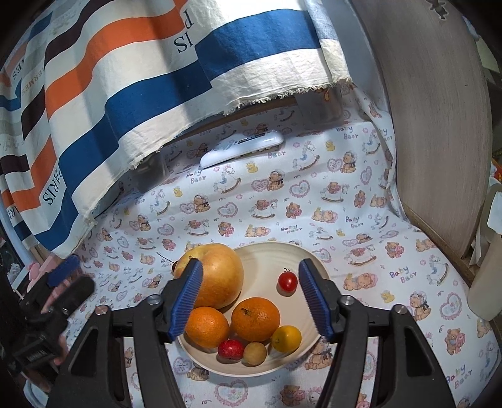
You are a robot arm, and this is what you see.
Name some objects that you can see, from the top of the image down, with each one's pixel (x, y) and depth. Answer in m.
1. white plastic device: [237, 145]; 0.285 m
2. beige plate: [263, 263]; 0.276 m
3. large yellow pear: [222, 280]; 0.197 m
4. red cherry tomato: [287, 281]; 0.216 m
5. orange fruit: [253, 319]; 0.164 m
6. orange fruit: [207, 327]; 0.165 m
7. yellow cherry tomato: [287, 339]; 0.145 m
8. red cherry tomato: [232, 349]; 0.152 m

